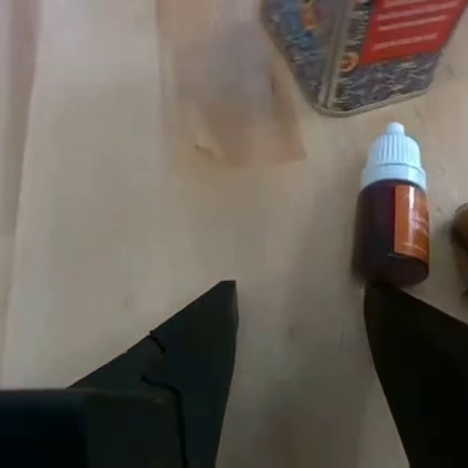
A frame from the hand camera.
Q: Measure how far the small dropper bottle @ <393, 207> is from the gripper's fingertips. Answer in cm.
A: 3.2
